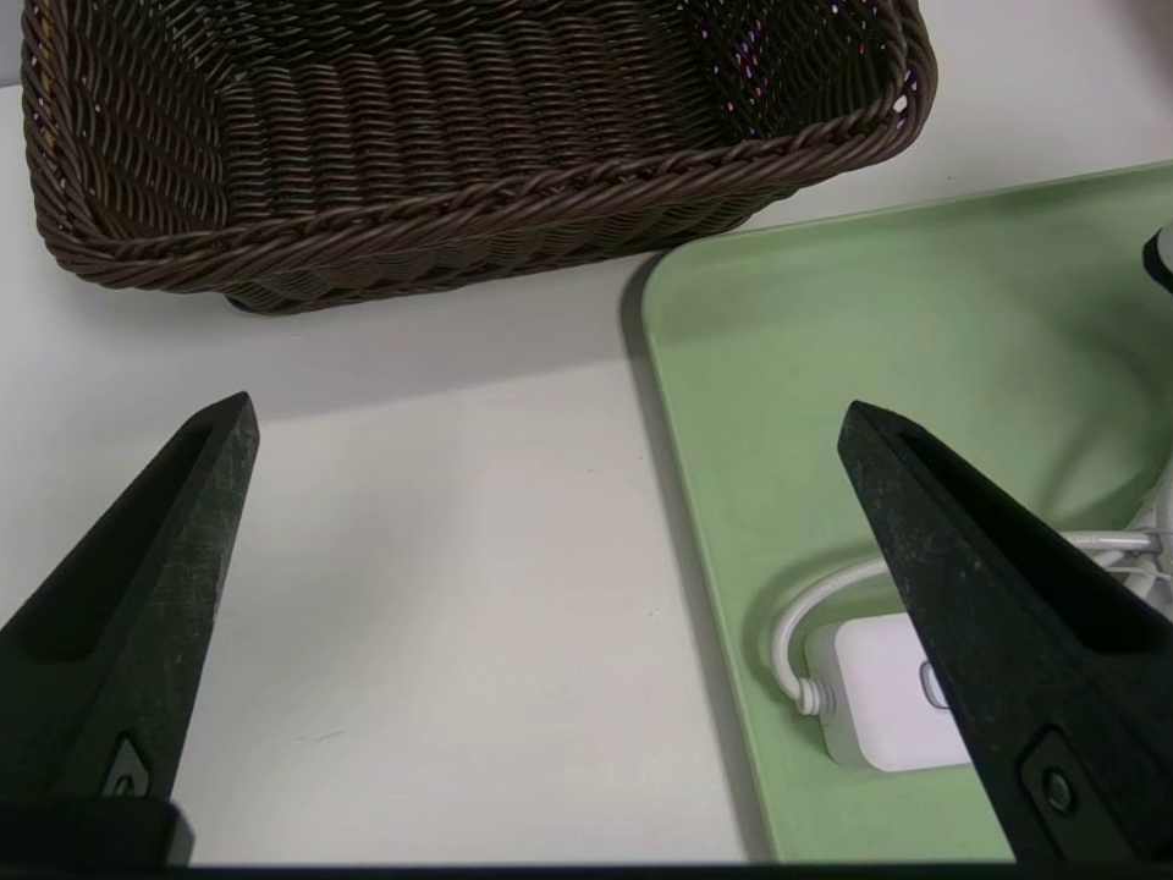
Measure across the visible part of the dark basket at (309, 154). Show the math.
True span ~ 27.9 cm
Edge pixels: (28, 156), (888, 156)
Span in pixels = 888 - 28 = 860 px
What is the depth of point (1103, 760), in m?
0.069
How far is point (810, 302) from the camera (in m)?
0.333
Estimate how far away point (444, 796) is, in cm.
28.1
